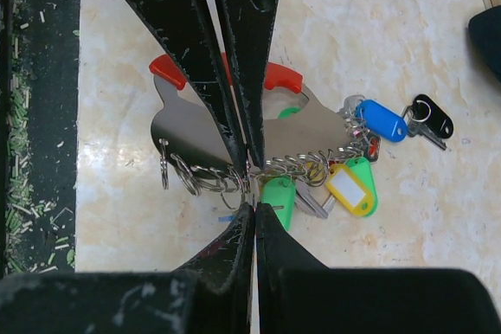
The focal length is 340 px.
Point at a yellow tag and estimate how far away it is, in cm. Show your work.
Pixel: (344, 185)
Opposite edges: (339, 200), (359, 180)
Size in the image = √((359 − 339)² + (200 − 180)²) = 28 px
True size ≈ 2.3 cm
Depth = focal length × true size / size in the image = 340 × 2.3 / 28 = 27.9 cm
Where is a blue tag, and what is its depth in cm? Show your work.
Pixel: (382, 120)
Opposite edges: (357, 106), (405, 135)
Size in the image = √((405 − 357)² + (135 − 106)²) = 56 px
True size ≈ 4.6 cm
Depth = focal length × true size / size in the image = 340 × 4.6 / 56 = 27.9 cm
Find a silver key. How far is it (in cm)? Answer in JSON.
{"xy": [417, 129], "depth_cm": 28.3}
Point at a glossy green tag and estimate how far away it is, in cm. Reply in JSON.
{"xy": [357, 165], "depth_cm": 26.0}
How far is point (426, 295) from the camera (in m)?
0.033
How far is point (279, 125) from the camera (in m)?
0.199
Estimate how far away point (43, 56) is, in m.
0.218
